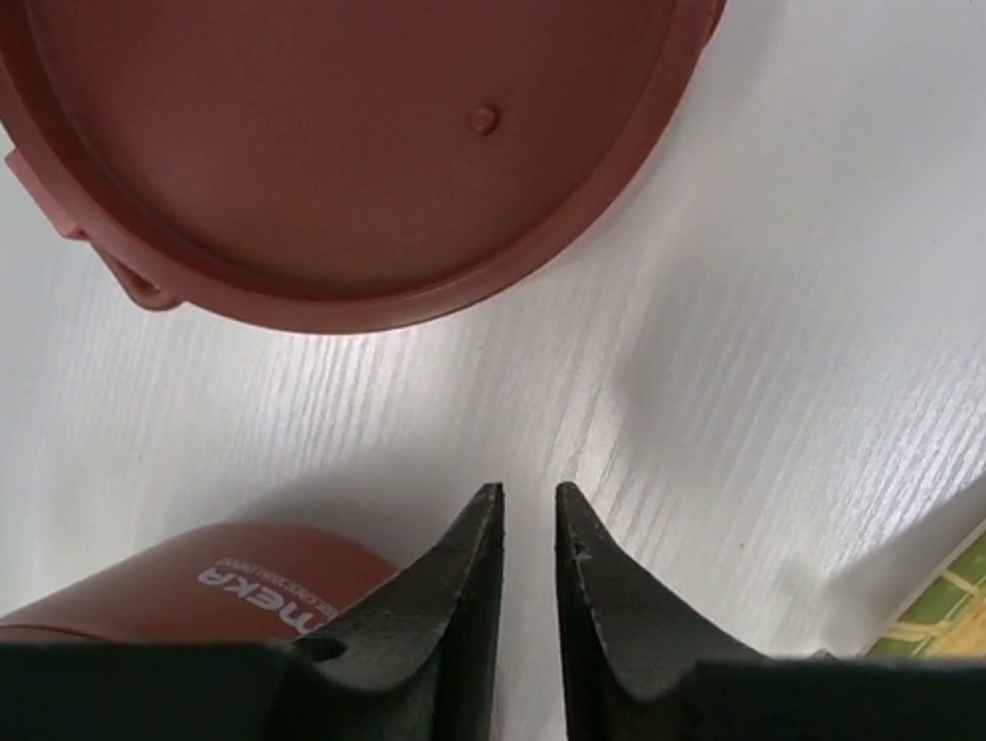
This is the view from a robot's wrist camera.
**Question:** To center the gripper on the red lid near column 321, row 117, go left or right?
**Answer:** left

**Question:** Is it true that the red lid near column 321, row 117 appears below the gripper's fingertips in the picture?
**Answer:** no

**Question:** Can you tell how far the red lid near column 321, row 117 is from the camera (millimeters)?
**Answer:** 155mm

